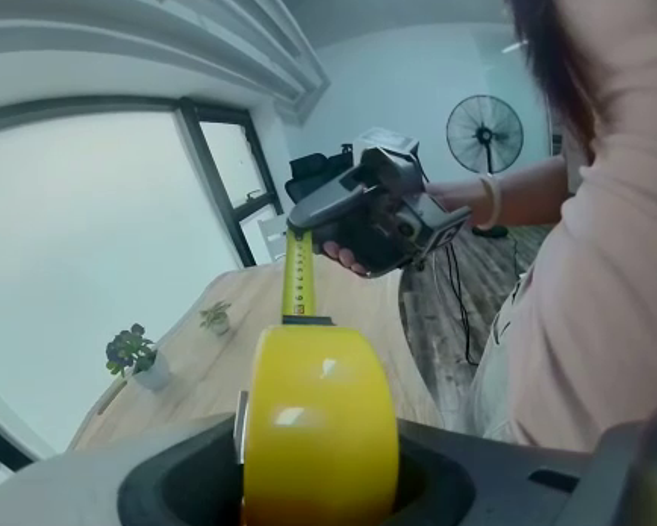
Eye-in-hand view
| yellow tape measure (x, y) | (318,432) |
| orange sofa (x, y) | not found |
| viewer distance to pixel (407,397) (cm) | 28.8 |
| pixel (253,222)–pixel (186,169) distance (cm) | 71.7 |
